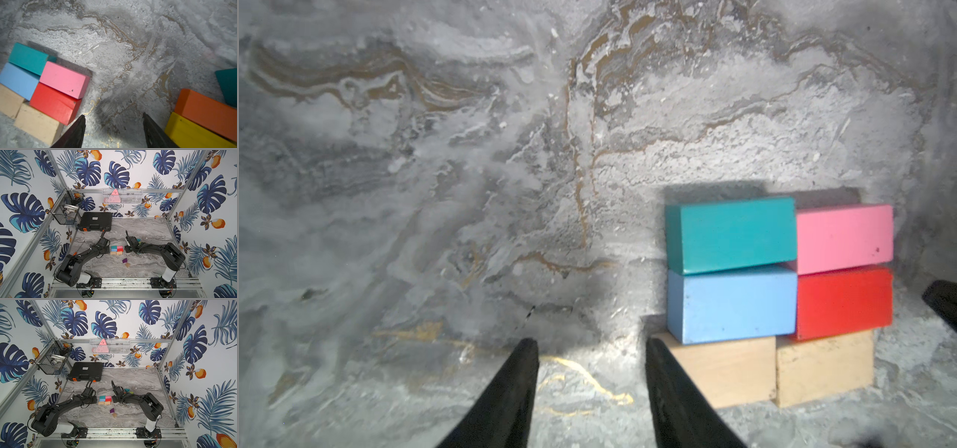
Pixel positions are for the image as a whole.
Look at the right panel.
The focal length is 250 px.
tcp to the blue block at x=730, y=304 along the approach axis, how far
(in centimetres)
About 2.2 cm along the axis.
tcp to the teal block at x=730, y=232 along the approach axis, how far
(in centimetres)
About 3.5 cm along the axis.
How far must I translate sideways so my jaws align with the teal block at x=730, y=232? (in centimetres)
Approximately 6.2 cm to the right.
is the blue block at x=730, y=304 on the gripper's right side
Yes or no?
Yes
